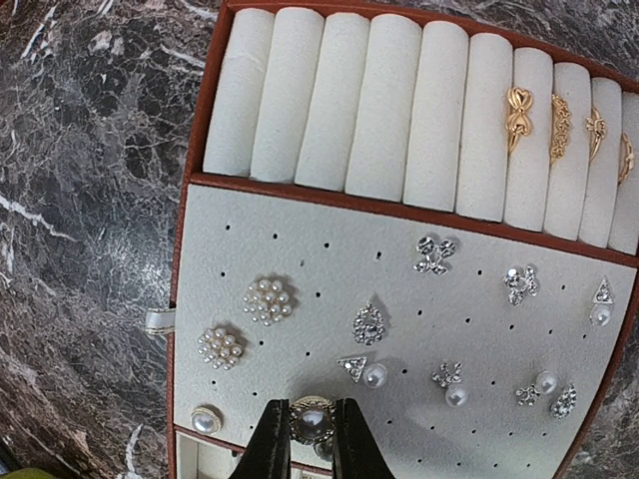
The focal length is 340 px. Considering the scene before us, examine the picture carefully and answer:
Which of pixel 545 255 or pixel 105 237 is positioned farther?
pixel 105 237

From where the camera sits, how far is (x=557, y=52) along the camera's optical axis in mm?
76

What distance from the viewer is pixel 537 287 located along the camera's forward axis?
0.272ft

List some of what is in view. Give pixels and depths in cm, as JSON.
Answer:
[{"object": "flat brown-edged tray", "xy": [198, 180], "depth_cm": 9.8}, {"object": "gold-rimmed pearl stud", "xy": [312, 424], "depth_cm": 8.1}]

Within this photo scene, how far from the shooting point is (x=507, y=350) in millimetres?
86

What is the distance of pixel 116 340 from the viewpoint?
13.7cm

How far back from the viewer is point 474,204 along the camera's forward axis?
86mm

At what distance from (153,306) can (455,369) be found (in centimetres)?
11.7

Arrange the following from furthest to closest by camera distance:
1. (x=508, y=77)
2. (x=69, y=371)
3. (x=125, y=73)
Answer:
(x=69, y=371) > (x=125, y=73) > (x=508, y=77)

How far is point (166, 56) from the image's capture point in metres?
0.121

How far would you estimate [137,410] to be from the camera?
5.50 inches

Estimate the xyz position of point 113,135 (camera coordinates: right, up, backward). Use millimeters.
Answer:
(-86, 46, -128)

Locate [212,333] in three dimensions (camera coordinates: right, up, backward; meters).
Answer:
(-0.030, -0.028, -0.098)

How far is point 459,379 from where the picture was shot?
8.8 centimetres

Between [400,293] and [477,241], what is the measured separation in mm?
26

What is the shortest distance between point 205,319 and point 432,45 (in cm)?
10.7

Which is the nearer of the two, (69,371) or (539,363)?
(539,363)

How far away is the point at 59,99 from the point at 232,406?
0.168m
